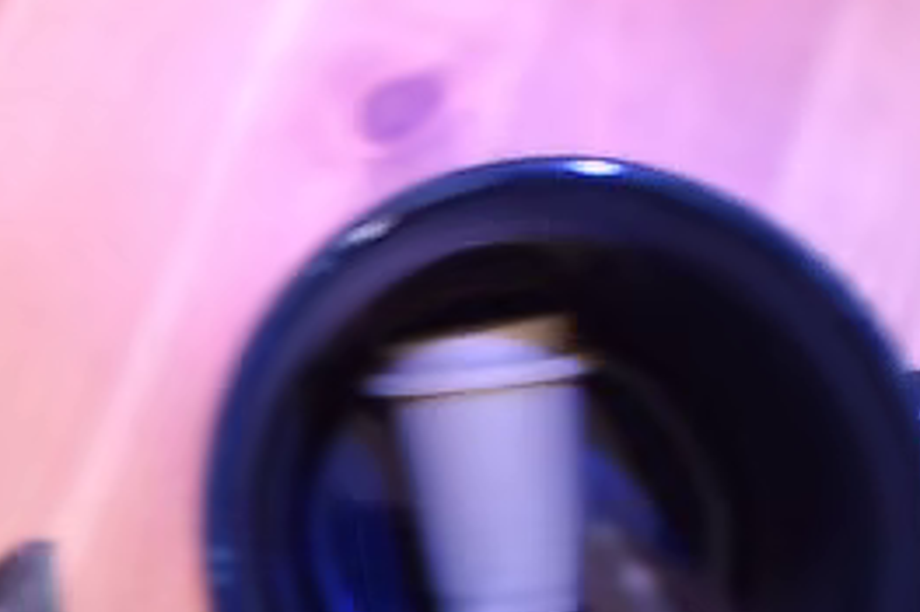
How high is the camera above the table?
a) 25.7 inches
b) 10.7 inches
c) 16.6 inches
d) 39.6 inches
b
